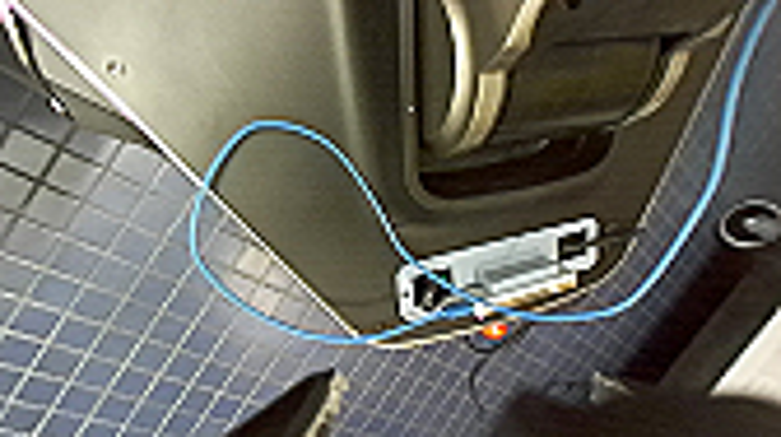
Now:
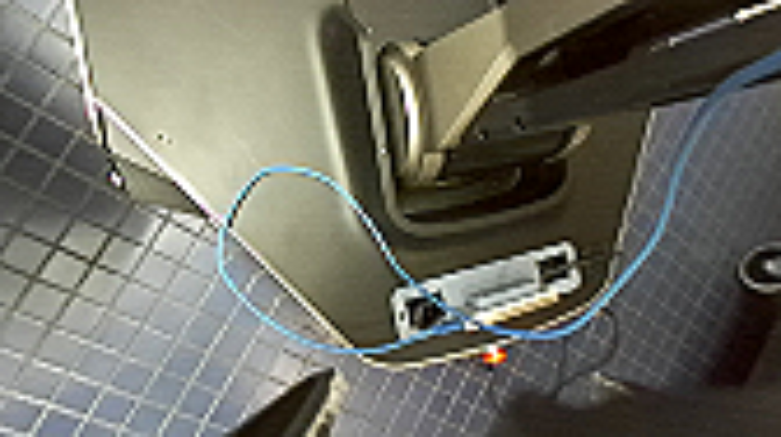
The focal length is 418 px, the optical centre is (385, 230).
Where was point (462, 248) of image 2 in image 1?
[478, 222]
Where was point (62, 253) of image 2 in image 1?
[3, 169]
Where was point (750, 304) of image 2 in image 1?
[720, 255]
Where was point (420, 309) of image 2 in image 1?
[427, 286]
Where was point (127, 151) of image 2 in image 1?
[66, 78]
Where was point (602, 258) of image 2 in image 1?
[624, 235]
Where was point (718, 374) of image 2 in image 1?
[673, 317]
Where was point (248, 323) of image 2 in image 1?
[224, 254]
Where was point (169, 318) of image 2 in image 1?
[135, 246]
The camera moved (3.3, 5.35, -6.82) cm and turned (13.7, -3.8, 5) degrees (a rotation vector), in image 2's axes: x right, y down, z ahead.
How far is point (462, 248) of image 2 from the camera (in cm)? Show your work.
In image 1: (478, 222)
Lens distortion: small
Corrected for the turn = (478, 222) rotated by (-13.7, 3.8, -5) degrees = (513, 314)
Disparity in y = 314 - 248 = 66 px
Pixels from centre = 314 - 230 = 84 px
Depth = (focal length * move down - pixels from centre * move ahead) / disparity = (418 * 5.35 - 84 * (-6.82)) / 66 = (2236.3 - (-572.88)) / 66 = 2809.18 / 66 = 42.6 cm
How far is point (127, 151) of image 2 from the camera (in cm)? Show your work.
In image 1: (66, 78)
Lens distortion: small
Corrected for the turn = (66, 78) rotated by (-13.7, 3.8, -5) degrees = (114, 212)
Disparity in y = 212 - 151 = 61 px
Pixels from centre = 212 - 230 = -18 px
Depth = (focal length * move down - pixels from centre * move ahead) / disparity = (418 * 5.35 - (-18) * (-6.82)) / 61 = (2236.3 - 122.76) / 61 = 2113.54 / 61 = 34.6 cm
